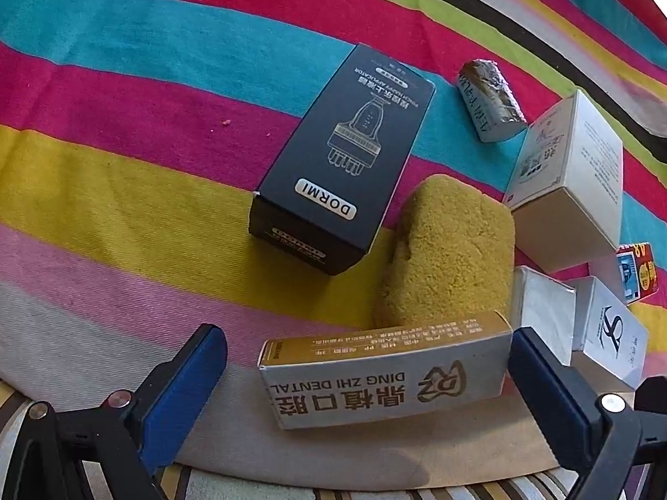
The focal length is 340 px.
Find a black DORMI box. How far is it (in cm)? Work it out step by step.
Location: (343, 155)
Edge pixels: (293, 132), (396, 185)
Size in the image = sqrt((396 - 293)^2 + (185 - 132)^2) = 116 px
Real size: about 3.8 cm
Distance from the camera = focal length * real size / size in the image = 340 * 3.8 / 116 = 11.1 cm
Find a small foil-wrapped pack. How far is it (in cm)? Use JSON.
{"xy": [487, 100], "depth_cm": 17.4}
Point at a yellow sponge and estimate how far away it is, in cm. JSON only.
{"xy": [446, 258], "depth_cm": 12.1}
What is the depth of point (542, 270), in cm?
17.7
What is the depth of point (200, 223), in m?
0.122
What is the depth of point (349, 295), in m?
0.135
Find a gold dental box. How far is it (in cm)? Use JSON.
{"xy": [383, 379], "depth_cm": 9.6}
